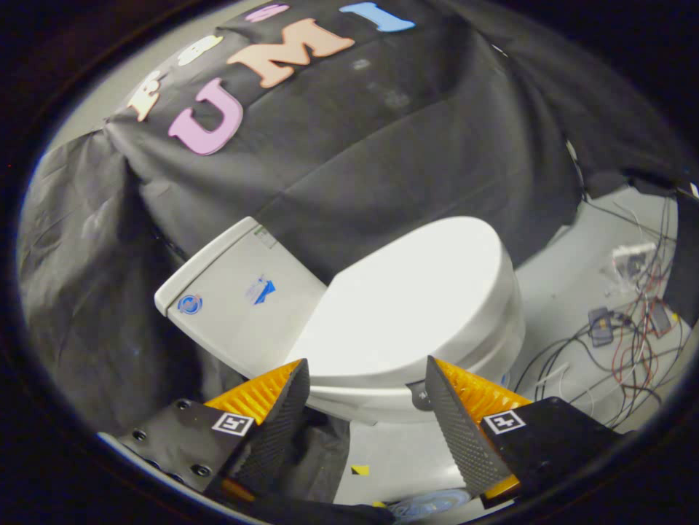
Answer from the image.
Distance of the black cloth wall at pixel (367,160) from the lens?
63.5 cm
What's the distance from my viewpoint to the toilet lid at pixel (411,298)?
28.2 cm
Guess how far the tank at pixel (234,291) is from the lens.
46.5 cm
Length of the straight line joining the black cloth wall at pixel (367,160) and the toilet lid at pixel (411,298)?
52.7 cm
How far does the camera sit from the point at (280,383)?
10.9 cm
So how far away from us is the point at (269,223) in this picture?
74.1 cm
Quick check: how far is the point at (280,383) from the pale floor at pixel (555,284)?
80.3 cm
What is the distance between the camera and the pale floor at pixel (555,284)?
53.7 cm
